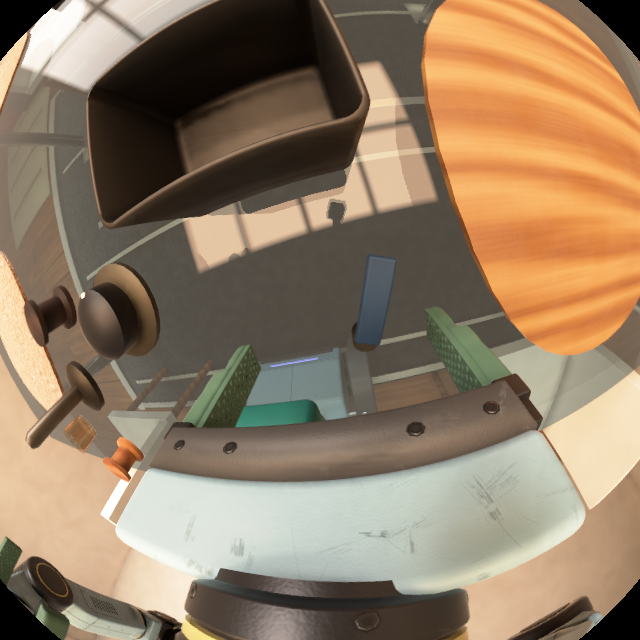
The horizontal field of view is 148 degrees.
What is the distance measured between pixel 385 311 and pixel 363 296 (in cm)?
1.7

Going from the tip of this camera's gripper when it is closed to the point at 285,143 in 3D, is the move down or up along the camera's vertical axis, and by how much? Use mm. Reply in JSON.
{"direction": "up", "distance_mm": 71}

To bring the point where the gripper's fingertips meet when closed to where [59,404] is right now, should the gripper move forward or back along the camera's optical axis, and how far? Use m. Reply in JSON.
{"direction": "forward", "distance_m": 0.043}

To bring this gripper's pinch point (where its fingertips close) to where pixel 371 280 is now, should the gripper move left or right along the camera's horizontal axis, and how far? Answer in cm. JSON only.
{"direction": "right", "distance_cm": 2.0}

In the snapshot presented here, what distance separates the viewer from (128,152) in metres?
0.09

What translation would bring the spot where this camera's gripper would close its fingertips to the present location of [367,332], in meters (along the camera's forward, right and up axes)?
(0.009, 0.020, 0.005)

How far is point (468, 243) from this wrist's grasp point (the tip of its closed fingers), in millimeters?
121

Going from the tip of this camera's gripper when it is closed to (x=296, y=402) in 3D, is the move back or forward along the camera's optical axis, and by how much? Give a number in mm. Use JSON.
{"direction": "forward", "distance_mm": 68}

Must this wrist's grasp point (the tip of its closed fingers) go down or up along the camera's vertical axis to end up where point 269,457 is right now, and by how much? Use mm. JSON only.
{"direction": "down", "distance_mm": 22}

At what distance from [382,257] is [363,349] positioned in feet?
0.22

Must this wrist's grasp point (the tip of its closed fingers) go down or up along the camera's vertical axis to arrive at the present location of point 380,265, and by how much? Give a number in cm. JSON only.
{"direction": "up", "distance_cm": 4.6}

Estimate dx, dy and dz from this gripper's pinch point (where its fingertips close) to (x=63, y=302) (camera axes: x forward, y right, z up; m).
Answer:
(0.040, -0.334, 0.035)

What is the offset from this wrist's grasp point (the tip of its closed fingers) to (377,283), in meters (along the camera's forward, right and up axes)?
(-0.005, 0.024, 0.035)

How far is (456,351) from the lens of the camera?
96 mm

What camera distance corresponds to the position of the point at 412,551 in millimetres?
26

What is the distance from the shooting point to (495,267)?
155mm

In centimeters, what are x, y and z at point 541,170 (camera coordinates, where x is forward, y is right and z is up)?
(11.5, 17.7, 12.0)

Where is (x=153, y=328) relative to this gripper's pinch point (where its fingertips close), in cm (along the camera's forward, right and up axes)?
(4.0, -16.3, 0.6)

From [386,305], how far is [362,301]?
0.02m

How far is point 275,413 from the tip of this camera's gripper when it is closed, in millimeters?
107
